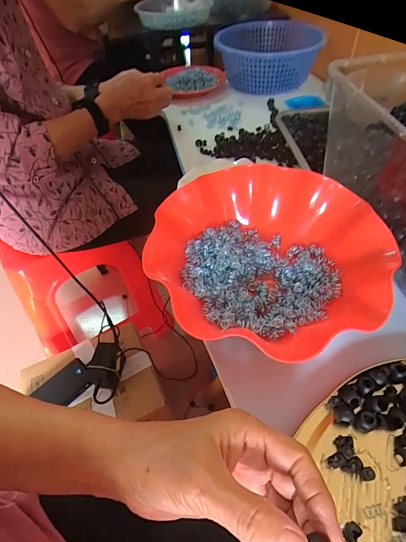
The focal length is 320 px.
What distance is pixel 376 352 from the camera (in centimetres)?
30.7

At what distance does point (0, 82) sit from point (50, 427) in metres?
0.560

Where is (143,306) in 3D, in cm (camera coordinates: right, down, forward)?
(-17.9, 10.7, 97.0)

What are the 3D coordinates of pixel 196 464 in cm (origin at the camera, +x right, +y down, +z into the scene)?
(-0.4, 11.0, 18.4)

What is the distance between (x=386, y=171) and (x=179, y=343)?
32.78 inches

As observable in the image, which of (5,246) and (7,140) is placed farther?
(5,246)

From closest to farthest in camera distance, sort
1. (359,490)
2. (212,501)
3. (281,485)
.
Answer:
1. (212,501)
2. (281,485)
3. (359,490)

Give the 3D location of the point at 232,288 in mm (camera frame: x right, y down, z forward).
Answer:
(29, 17, 317)

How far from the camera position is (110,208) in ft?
2.237

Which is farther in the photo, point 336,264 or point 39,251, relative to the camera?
point 39,251

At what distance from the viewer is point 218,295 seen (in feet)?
1.009

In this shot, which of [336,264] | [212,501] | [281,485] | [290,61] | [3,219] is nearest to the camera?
[212,501]

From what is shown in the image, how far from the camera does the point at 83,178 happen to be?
0.690 metres

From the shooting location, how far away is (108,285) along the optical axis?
1237mm

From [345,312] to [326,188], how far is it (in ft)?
0.487

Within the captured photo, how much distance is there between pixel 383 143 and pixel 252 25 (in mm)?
722

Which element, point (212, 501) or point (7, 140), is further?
point (7, 140)

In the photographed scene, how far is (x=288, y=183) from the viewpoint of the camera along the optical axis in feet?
1.251

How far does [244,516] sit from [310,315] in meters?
0.185

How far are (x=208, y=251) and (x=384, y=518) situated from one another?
25.7cm

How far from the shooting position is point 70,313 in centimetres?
117.1

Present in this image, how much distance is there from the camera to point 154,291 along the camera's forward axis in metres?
0.890

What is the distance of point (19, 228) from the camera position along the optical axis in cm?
64.3
